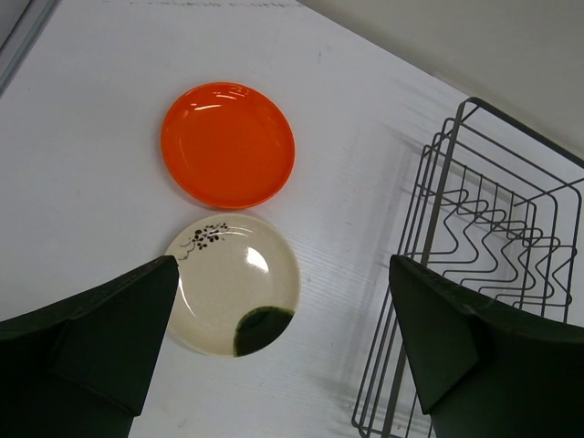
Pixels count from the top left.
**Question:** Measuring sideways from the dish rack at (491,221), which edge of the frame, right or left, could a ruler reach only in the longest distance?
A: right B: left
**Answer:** B

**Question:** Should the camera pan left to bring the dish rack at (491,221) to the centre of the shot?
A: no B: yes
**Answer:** A

